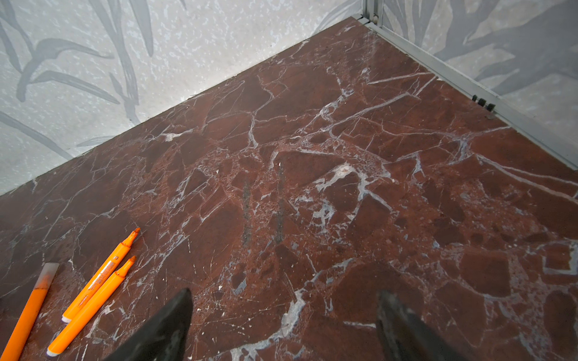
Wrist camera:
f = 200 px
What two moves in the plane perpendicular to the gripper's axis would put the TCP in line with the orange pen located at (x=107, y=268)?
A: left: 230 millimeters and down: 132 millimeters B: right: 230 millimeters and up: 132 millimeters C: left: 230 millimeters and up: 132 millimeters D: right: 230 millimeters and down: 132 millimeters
A: left: 230 millimeters and down: 132 millimeters
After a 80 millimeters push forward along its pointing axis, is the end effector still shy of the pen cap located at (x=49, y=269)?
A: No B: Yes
B: Yes
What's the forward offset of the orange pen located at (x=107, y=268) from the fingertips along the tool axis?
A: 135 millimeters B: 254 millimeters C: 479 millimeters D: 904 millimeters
A: 135 millimeters
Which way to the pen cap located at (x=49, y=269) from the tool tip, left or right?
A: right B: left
B: left
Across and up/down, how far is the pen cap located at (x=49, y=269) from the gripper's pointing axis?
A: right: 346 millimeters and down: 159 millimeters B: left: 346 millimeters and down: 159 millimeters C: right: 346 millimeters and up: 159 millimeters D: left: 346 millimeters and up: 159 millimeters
B: left: 346 millimeters and down: 159 millimeters
